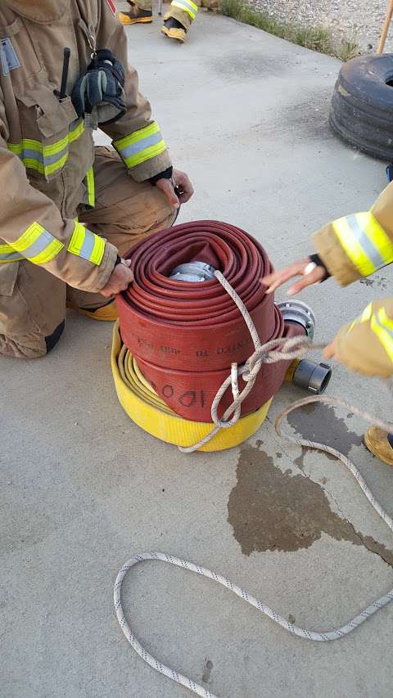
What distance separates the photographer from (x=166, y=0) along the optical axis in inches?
269

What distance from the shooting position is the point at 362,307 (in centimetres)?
273

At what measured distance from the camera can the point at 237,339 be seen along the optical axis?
5.62 feet

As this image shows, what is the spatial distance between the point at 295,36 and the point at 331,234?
5709 mm

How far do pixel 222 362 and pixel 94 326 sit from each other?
114 cm

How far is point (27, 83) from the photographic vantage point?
187cm

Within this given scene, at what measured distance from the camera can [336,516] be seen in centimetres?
190

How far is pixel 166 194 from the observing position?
255 centimetres

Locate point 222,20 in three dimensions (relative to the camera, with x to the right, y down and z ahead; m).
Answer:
(0.32, -4.11, 6.44)

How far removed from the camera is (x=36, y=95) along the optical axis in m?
1.88

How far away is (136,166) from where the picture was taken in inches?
98.7

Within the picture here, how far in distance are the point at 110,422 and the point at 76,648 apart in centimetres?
88

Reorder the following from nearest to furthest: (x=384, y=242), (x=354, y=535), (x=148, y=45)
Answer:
(x=384, y=242)
(x=354, y=535)
(x=148, y=45)

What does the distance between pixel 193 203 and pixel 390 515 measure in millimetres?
2359

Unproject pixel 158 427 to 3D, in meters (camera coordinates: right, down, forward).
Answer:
(-0.15, 0.31, 2.05)

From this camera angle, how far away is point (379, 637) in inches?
63.6

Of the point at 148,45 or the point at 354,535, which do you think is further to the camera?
the point at 148,45

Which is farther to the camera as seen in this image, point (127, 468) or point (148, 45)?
point (148, 45)

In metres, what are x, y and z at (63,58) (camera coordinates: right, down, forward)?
(-0.50, -1.10, 1.95)

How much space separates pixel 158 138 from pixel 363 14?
7890mm

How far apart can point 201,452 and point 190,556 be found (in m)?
0.43

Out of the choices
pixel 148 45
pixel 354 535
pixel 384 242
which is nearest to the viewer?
pixel 384 242

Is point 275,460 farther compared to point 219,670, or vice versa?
point 275,460
